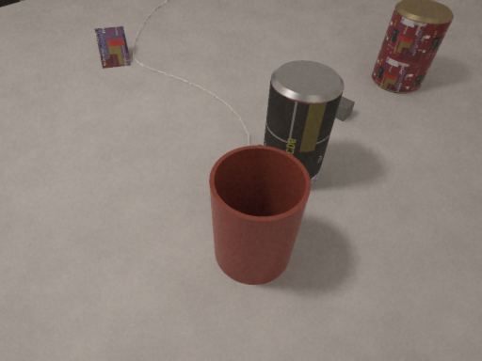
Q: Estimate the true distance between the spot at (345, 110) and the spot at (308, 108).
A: 17.8 cm.
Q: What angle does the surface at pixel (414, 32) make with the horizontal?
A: 90 degrees.
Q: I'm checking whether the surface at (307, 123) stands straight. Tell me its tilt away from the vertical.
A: 0 degrees.
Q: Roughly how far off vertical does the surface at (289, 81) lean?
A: 90 degrees.
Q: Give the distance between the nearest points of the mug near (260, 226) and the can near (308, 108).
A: 2.2 cm.
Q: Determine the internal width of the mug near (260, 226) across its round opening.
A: 6.8 cm.
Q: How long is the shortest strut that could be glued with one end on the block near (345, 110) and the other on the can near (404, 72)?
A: 8.7 cm.
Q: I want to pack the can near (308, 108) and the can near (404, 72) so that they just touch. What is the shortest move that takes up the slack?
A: 19.9 cm.
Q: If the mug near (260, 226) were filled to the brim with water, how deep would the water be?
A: 9.0 cm.
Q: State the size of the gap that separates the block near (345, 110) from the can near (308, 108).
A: 9.1 cm.
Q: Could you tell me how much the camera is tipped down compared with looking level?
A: 48 degrees.
